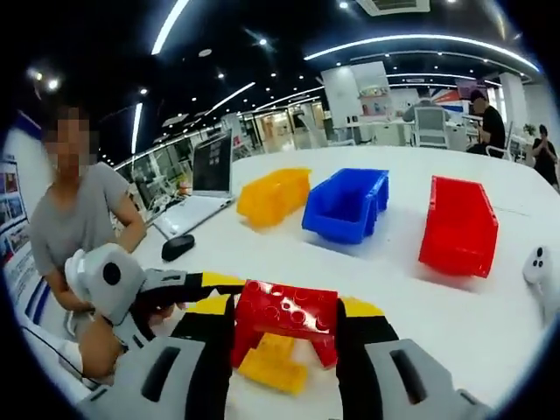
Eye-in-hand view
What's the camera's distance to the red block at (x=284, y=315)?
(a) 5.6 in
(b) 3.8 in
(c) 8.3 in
(b)
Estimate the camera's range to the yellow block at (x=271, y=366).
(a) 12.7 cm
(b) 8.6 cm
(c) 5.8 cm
(a)
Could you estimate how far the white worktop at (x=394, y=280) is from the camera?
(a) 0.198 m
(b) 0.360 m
(a)
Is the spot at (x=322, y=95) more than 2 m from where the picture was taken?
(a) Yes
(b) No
(a)
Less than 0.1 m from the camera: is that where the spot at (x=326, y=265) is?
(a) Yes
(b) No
(b)
